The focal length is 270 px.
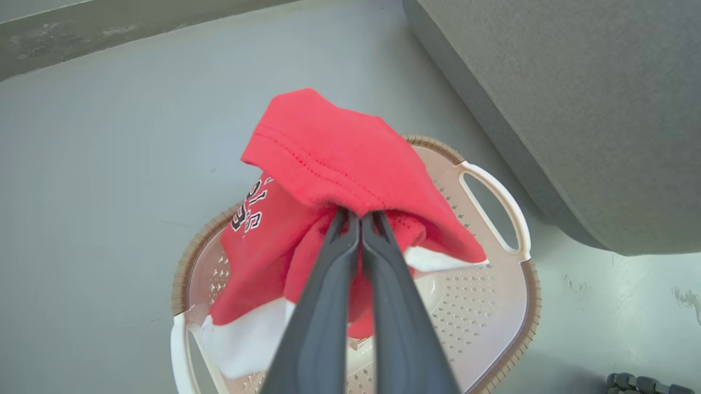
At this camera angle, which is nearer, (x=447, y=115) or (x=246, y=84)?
(x=246, y=84)

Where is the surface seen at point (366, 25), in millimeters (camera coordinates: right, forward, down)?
(31, 523, -320)

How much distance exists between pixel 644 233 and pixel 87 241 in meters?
0.624

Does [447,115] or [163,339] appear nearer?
[163,339]

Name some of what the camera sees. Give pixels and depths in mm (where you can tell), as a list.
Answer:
- red clothing (328, 152)
- basket (482, 290): 281 mm

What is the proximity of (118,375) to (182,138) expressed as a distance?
0.288 metres

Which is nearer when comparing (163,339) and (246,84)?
(163,339)

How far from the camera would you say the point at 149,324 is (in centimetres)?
28.8

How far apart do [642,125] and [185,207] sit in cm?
49.8

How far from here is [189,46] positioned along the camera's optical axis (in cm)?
41.3

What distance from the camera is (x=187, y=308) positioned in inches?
7.66

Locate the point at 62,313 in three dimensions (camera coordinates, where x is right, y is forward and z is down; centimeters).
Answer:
(-31.5, 26.9, 13.9)

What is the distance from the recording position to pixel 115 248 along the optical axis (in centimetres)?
30.3

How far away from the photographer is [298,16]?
0.489 metres

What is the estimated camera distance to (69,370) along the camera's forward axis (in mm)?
255

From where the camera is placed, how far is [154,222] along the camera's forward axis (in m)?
0.323

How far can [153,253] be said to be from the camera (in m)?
0.312

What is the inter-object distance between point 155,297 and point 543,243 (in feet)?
1.874
